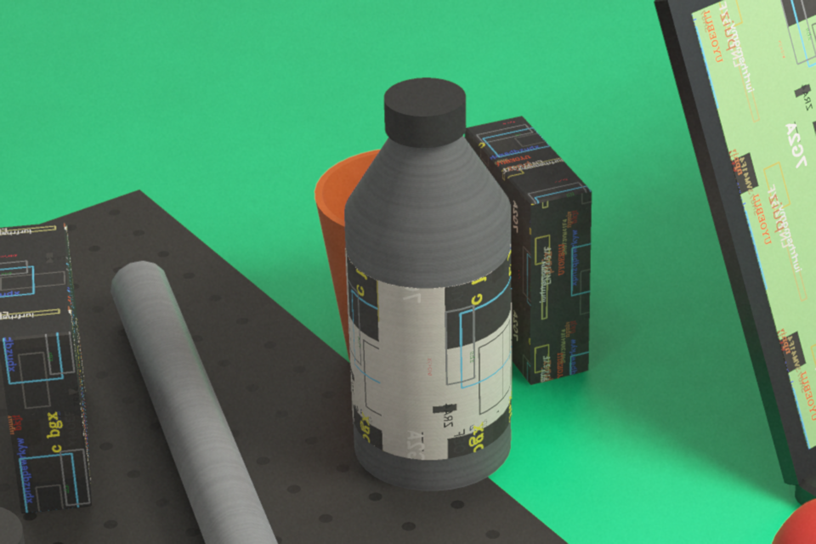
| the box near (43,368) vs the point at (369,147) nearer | box near (43,368) |
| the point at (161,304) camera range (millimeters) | 1016 |
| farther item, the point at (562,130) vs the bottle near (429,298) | point at (562,130) |
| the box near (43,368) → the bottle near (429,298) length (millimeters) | 145 |
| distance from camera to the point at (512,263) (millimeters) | 996 |
